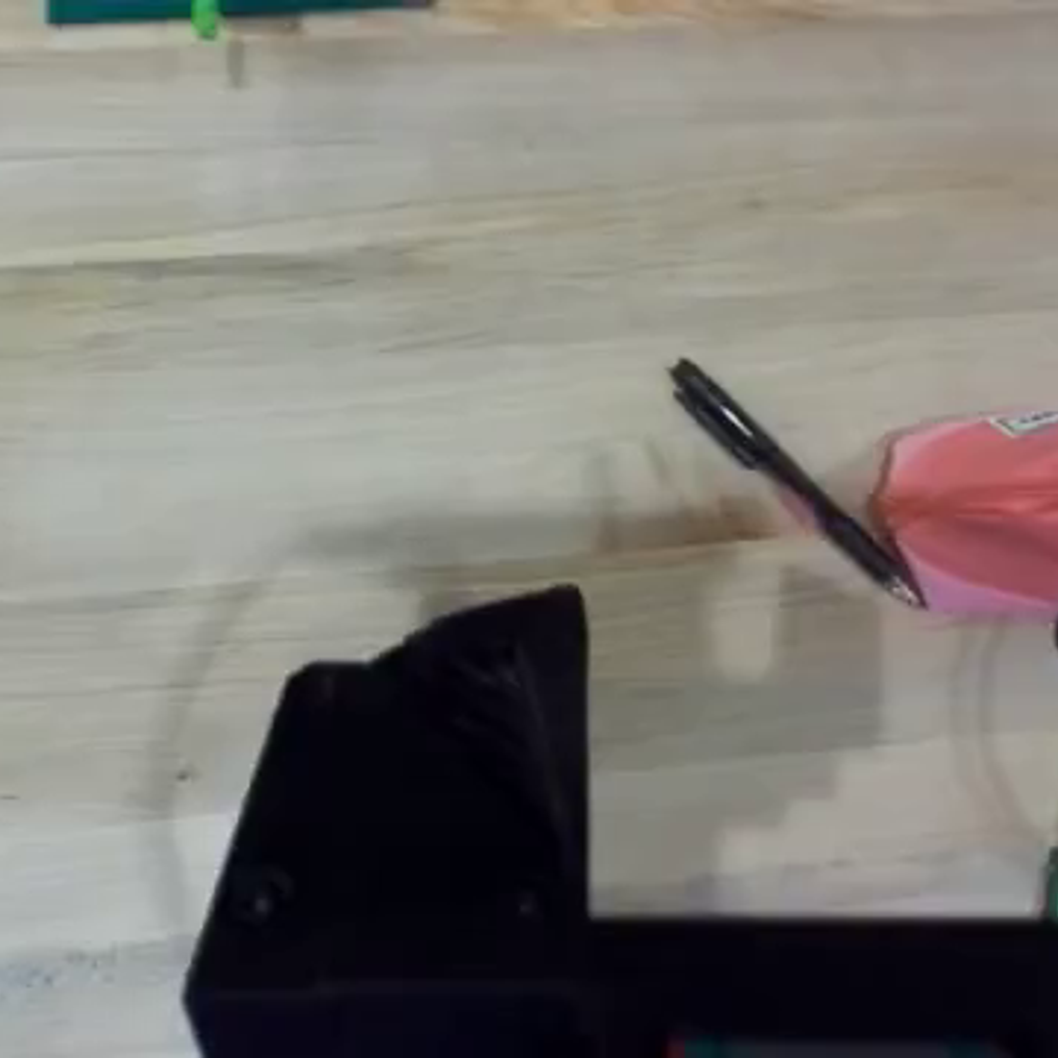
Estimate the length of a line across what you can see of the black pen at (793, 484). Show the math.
True size: about 14.6 cm
Edge pixels: (670, 369), (921, 605)
Size in the image = sqrt((921 - 670)^2 + (605 - 369)^2) = 345 px
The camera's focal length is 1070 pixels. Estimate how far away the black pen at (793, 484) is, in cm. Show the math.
Depth = focal length * true size / size in the image = 1070 * 14.6 / 345 = 45.3 cm
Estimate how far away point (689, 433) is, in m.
0.457
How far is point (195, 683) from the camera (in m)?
0.434
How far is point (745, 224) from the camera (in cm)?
46.6
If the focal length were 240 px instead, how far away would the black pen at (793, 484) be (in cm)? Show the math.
Depth = focal length * true size / size in the image = 240 * 14.6 / 345 = 10.2 cm
